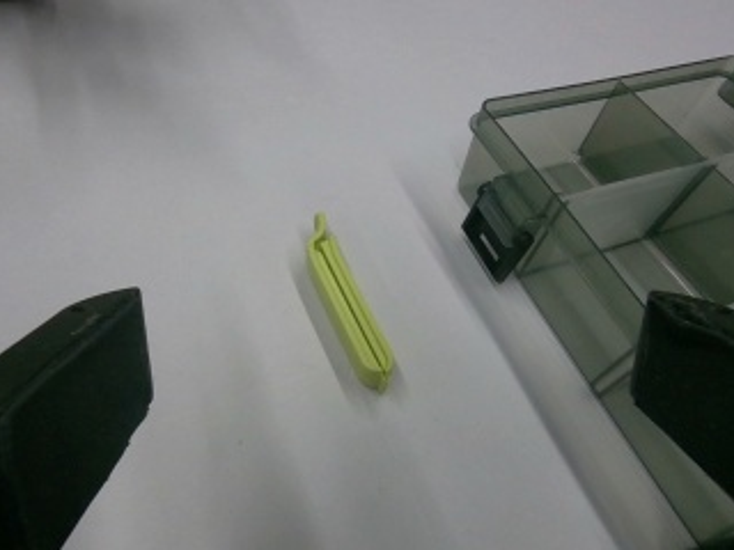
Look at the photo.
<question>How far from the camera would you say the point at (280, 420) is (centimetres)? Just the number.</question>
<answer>14.7</answer>
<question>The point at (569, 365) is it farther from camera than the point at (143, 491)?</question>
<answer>yes</answer>
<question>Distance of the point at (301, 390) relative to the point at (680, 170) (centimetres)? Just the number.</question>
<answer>14.1</answer>
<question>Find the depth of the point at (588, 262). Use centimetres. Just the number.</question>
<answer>14.5</answer>
